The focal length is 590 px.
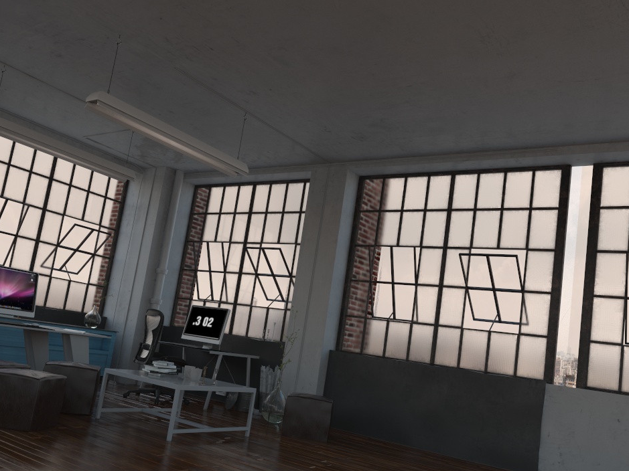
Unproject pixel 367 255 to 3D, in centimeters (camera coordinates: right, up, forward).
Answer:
(66, -26, 743)

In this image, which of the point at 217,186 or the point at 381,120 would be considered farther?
the point at 217,186

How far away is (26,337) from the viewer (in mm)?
6669

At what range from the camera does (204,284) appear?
9.02 meters

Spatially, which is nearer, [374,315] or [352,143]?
[352,143]

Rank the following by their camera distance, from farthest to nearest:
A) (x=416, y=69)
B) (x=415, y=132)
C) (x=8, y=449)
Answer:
(x=415, y=132)
(x=416, y=69)
(x=8, y=449)

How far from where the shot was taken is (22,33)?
5323mm

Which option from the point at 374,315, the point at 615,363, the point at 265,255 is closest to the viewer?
the point at 615,363

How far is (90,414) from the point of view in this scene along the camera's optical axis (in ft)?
17.7

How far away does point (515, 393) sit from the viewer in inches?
232

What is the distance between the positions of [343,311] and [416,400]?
1487 mm

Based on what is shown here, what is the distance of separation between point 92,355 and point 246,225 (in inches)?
111

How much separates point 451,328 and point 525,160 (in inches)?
78.0

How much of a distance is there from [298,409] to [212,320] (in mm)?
2278

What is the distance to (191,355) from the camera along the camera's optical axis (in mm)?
8498

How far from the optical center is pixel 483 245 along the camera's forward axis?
261 inches

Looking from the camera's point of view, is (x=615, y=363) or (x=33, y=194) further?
(x=33, y=194)

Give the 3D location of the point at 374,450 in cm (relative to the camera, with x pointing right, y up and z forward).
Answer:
(58, -211, 575)

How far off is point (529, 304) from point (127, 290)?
570 cm

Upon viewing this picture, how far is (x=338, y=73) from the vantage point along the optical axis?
17.1 feet

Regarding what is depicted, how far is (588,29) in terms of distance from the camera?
13.3 ft

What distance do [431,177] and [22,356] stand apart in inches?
216

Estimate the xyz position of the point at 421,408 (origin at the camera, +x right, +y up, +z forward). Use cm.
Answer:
(116, -188, 640)
